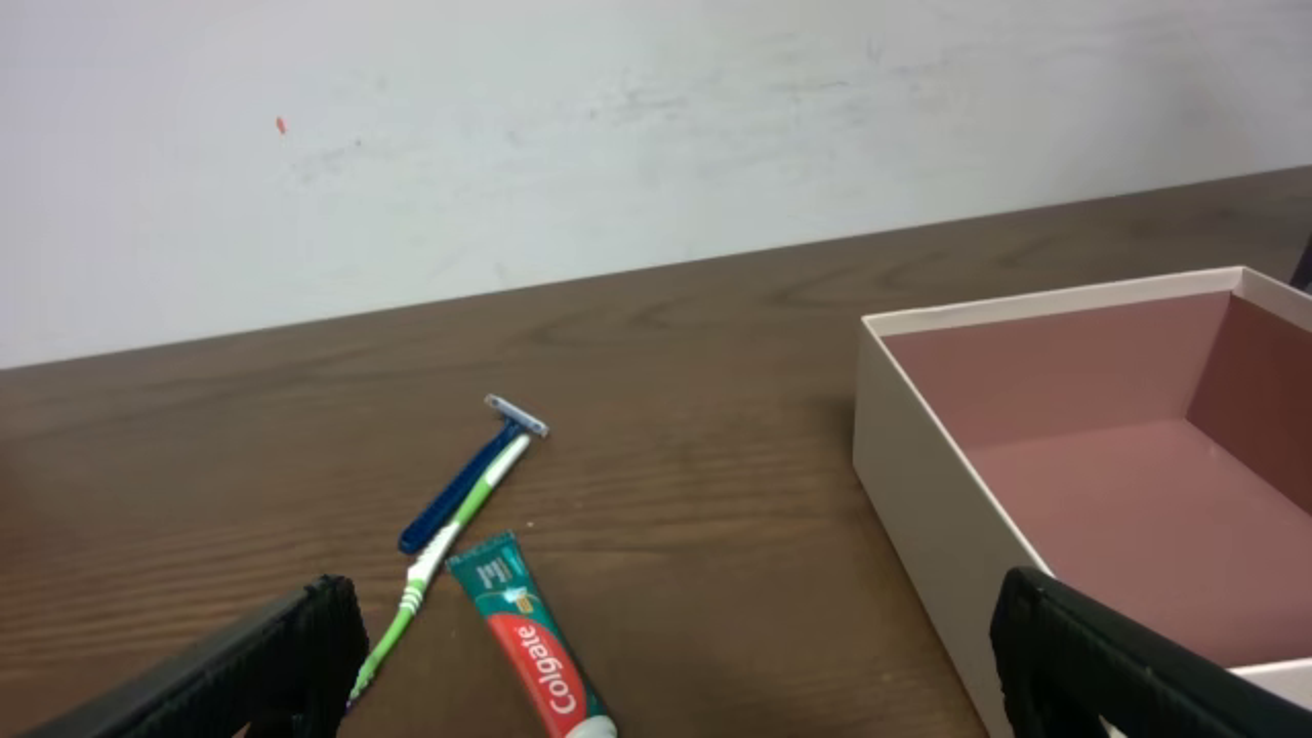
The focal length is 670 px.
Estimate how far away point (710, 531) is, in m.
0.335
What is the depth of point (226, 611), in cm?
32.3
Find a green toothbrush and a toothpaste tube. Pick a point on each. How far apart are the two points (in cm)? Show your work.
Green toothbrush: at (425, 564), depth ≈ 32.1 cm
Toothpaste tube: at (488, 570), depth ≈ 31.3 cm
Difference across the image ≈ 3.3 cm
Depth difference = 32.1 - 31.3 = 0.8 cm
Total distance = sqrt(difference across the image^2 + depth difference^2) = sqrt(3.3^2 + 0.8^2) = 3.4 cm
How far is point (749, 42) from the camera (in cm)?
53.4
